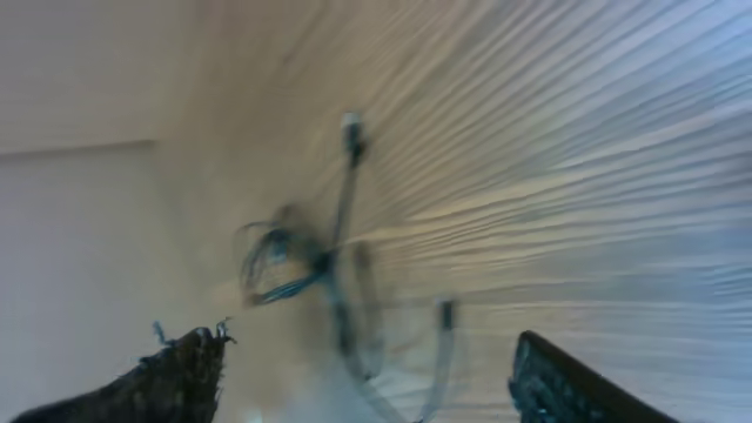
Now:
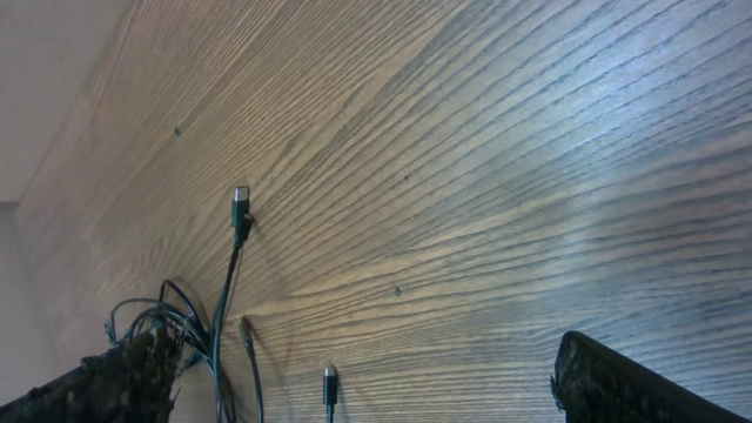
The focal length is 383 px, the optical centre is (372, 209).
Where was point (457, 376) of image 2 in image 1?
[594, 311]
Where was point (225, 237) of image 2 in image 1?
[337, 163]
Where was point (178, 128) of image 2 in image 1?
[287, 56]
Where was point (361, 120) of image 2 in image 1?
[490, 21]
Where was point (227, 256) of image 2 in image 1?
[340, 181]
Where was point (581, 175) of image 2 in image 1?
out of view
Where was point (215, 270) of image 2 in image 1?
[329, 196]
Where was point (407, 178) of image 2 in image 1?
[541, 88]
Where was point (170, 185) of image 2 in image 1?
[284, 113]
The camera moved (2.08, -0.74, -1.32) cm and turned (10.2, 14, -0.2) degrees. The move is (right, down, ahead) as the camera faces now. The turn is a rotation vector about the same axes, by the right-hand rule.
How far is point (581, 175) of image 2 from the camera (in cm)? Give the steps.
Match in image 1: out of view, so can't triangulate
Depth ≈ 20.3 cm
